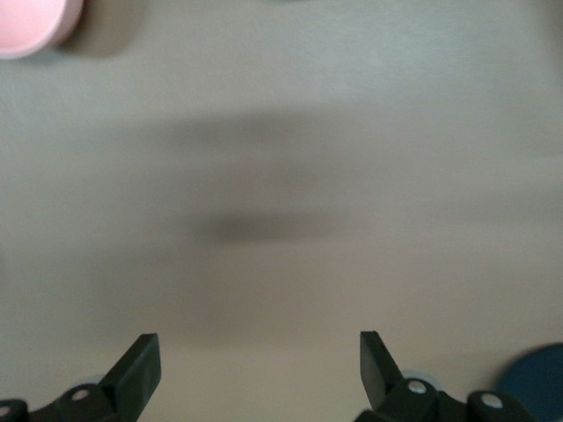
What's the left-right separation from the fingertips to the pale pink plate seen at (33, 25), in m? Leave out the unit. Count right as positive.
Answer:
-0.220
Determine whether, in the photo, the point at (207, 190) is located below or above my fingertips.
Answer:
above
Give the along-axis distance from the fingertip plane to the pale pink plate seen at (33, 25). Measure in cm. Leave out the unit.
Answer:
17.9
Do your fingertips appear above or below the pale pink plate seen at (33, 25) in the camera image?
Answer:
below
